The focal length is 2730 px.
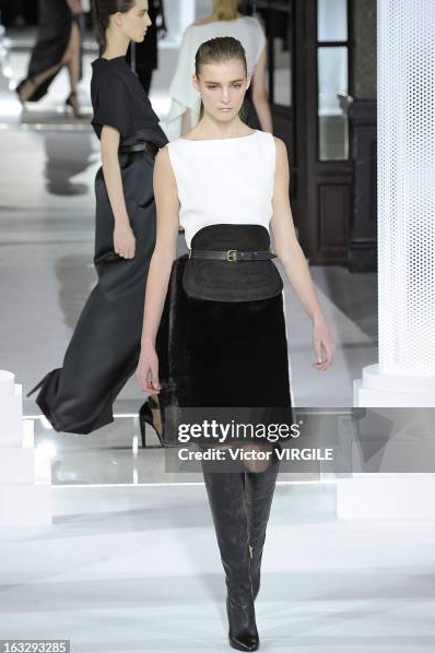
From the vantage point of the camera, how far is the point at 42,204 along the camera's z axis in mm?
19676

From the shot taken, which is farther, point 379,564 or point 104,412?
point 104,412

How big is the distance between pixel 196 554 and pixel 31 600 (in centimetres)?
73

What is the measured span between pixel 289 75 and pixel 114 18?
8986 millimetres

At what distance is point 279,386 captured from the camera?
20.8ft

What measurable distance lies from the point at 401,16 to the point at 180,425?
2088 millimetres

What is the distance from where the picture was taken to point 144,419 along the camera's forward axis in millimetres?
9189

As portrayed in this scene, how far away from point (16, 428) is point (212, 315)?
2.07 m

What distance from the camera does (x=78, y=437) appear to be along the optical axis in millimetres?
9659

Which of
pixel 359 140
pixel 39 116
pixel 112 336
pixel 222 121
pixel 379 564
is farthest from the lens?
pixel 39 116

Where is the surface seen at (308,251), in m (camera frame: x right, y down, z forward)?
(0.52, -0.42, 15.47)

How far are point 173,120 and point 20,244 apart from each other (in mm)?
5075

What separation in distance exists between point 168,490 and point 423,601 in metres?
1.84

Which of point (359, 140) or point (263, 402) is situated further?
point (359, 140)

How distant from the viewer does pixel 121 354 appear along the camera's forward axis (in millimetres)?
8966

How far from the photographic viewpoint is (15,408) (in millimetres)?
8190

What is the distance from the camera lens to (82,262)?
51.8 ft

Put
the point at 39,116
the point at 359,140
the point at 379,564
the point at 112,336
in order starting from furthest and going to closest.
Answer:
the point at 39,116 > the point at 359,140 > the point at 112,336 > the point at 379,564

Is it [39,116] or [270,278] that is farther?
[39,116]

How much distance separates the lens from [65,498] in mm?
8508

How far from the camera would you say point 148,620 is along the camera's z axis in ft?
22.2

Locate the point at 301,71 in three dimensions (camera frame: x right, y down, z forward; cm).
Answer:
(48, -145, 1553)

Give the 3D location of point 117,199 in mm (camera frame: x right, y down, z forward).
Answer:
(-314, -399, 8560)
